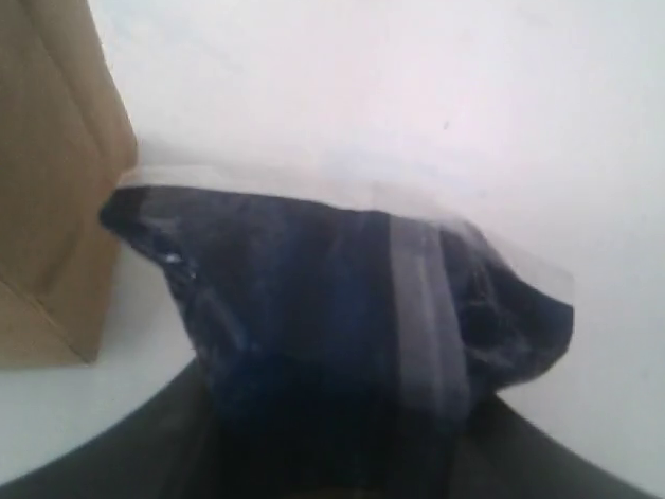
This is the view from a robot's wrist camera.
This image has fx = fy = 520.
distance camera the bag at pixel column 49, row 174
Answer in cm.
19.9 centimeters
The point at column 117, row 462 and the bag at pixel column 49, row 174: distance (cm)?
16.6 centimeters
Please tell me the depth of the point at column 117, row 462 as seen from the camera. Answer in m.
0.065 meters
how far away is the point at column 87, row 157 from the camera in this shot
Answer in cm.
23.6 centimeters
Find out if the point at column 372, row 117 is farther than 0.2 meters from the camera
yep
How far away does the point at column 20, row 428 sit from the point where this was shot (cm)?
26.9 centimeters
